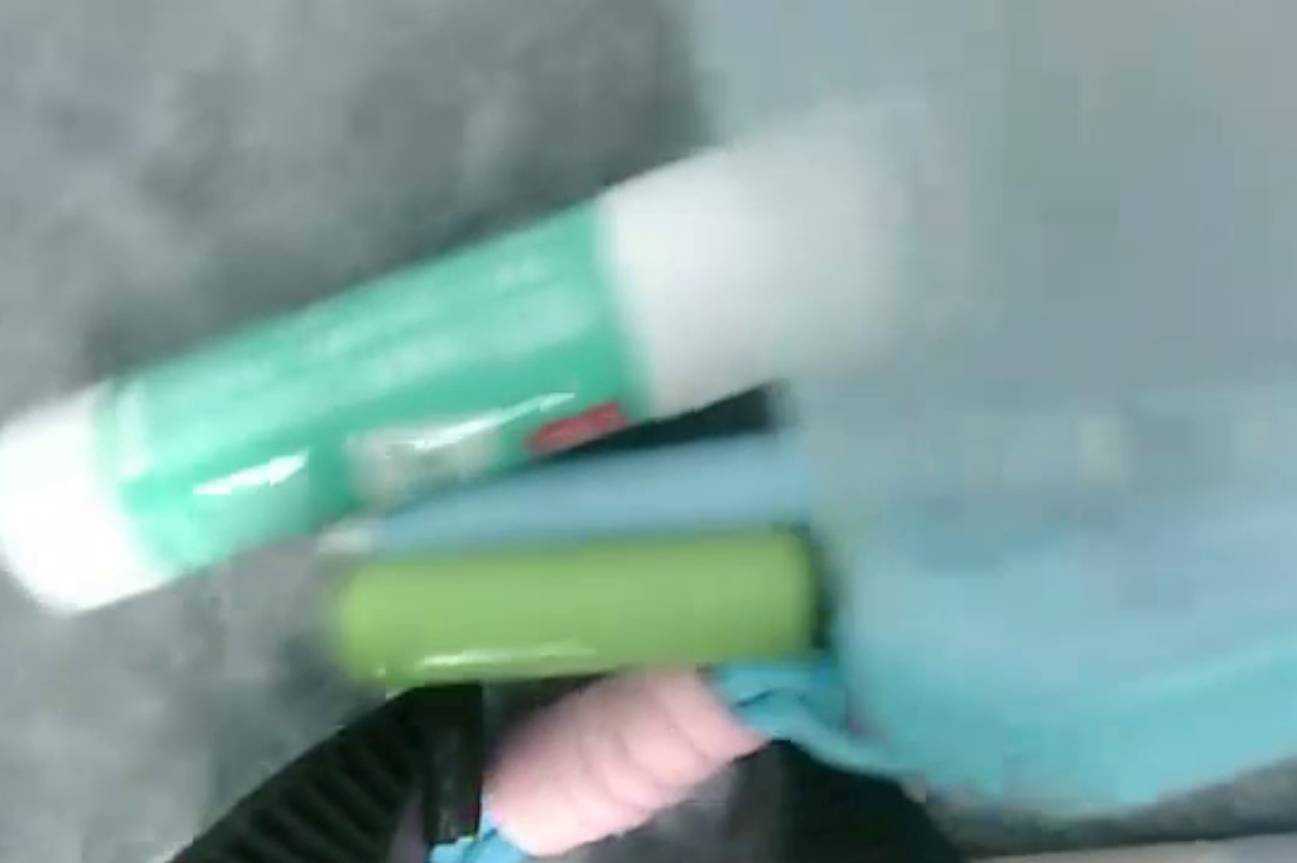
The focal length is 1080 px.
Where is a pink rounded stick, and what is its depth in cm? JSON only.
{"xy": [613, 753], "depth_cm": 12.1}
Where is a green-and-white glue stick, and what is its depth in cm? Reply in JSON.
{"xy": [423, 389], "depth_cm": 10.1}
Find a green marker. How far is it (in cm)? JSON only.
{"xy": [577, 601], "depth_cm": 11.1}
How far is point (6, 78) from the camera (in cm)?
10.4
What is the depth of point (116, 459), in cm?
10.7
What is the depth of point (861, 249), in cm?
10.0
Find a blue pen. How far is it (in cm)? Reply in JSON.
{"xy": [589, 505], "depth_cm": 11.2}
